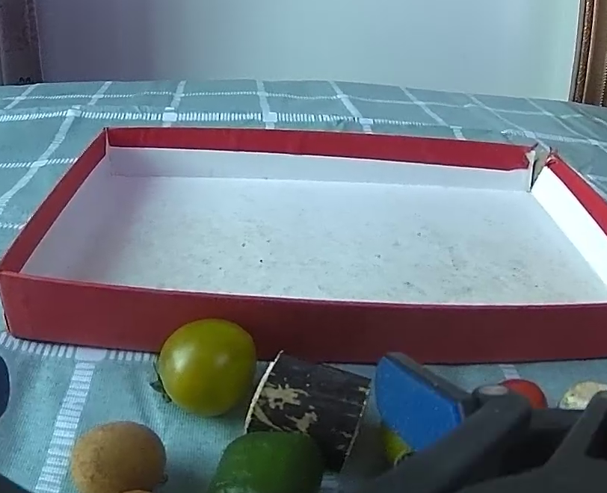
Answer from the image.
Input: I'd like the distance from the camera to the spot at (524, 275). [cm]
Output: About 30.1 centimeters
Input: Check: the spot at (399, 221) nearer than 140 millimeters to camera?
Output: Nope
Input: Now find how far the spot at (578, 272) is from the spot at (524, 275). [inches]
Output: About 1.6 inches
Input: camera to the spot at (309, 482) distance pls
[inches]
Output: About 5.9 inches
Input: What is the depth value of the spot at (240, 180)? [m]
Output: About 0.373 meters
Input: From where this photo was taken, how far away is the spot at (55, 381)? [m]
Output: About 0.199 meters
